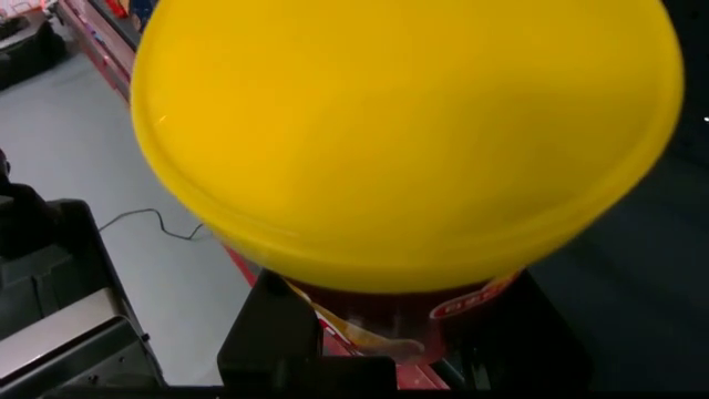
Please report the distance between the lens and point (79,79). [meters] Reply in plain English. It's about 2.11 metres away.
What's the camera depth reading for point (645,353) (meters)? Reply in plain English. Looks like 0.21 metres.
Depth order question: does point (81,177) come after point (164,280) going away from the camera? Yes
How far is point (645,317) from me, looking through this camera (meters)? Reply in plain English. It's roughly 0.22 metres from the lens.
From the viewpoint of this shot, is point (135,265) under 0.71 metres away? No
